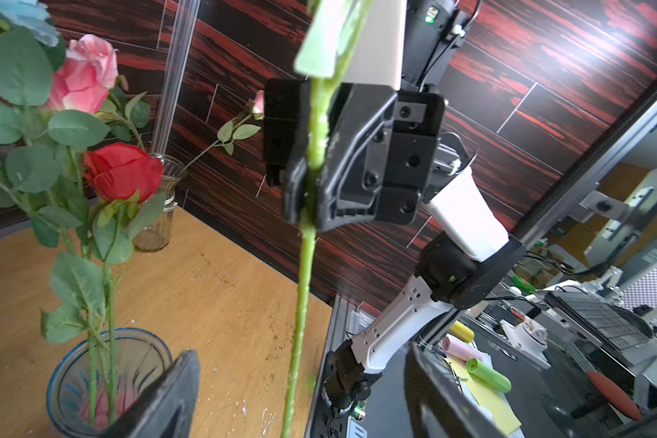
A puck slides from the vase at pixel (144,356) horizontally toward the left border of the image. Will it go over the image's central vertical line?
No
To grab the vase, should the gripper head left or right in the camera's view?
Left
If you slide a card upward over the picture from the bottom, which of the red rose at pixel (123,171) or the vase disappears sooner?
The vase
Reading the photo as a north-up map, which of the red rose at pixel (123,171) or the vase would you reach first when walking in from its southern edge?
The vase
Is the red rose at pixel (123,171) closer to the image's right edge than to its left edge?
No
